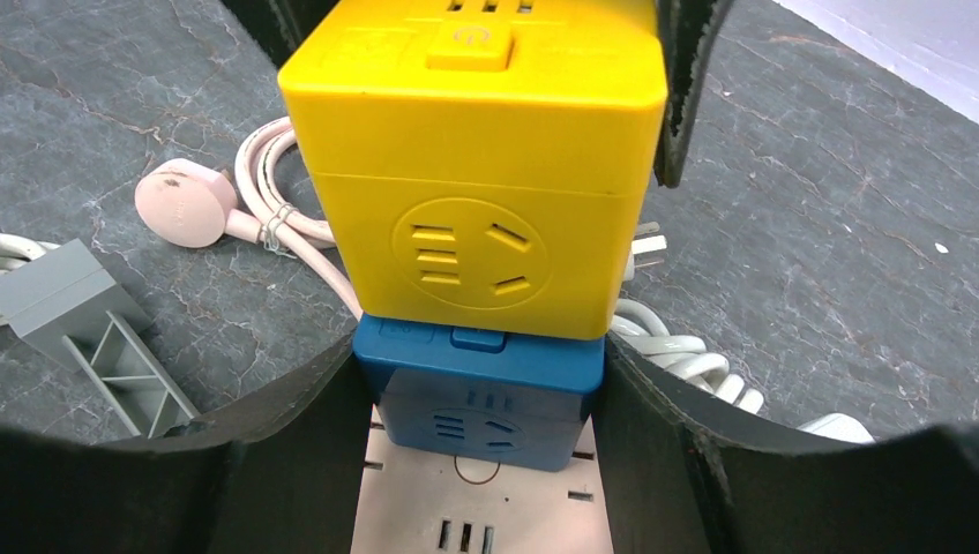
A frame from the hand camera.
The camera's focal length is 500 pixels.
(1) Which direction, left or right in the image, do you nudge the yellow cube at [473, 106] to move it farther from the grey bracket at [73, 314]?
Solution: right
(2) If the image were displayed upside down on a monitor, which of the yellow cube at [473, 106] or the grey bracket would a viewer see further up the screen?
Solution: the grey bracket
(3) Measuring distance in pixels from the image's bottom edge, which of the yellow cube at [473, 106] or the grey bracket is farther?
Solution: the yellow cube
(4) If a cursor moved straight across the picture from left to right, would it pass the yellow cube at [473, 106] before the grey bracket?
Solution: no
